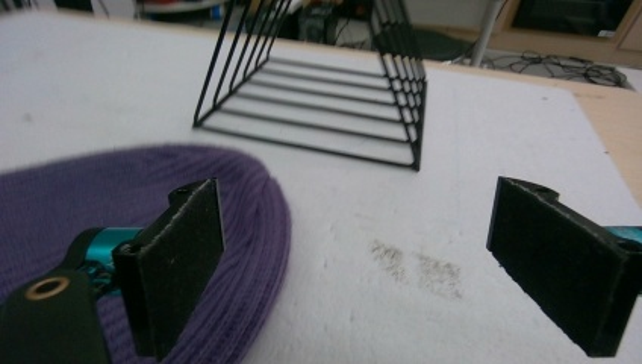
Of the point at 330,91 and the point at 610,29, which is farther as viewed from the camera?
the point at 610,29

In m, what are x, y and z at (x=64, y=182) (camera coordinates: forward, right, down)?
(0.207, -0.163, 0.001)

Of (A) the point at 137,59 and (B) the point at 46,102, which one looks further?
(A) the point at 137,59

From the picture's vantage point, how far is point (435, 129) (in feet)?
0.95

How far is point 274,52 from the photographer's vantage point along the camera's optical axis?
1.379 ft

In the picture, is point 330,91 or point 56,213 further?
point 330,91

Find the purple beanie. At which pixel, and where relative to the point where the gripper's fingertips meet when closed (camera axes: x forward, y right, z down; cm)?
(114, 205), offset (8.9, -13.6, 0.8)

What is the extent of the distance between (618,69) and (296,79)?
8.816ft

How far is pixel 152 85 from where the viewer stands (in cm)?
34.4

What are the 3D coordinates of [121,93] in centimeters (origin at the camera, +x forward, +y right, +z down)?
(32.9, -20.1, -8.9)

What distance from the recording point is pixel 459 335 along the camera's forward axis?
0.15 m

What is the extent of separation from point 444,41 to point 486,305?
3.850 feet

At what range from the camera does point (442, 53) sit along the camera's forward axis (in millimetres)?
1064

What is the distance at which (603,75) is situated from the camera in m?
2.02

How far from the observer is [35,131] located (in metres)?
0.28

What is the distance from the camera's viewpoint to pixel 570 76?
6.584ft

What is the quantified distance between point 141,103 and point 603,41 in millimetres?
2831

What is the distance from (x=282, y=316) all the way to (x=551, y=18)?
9.097 ft
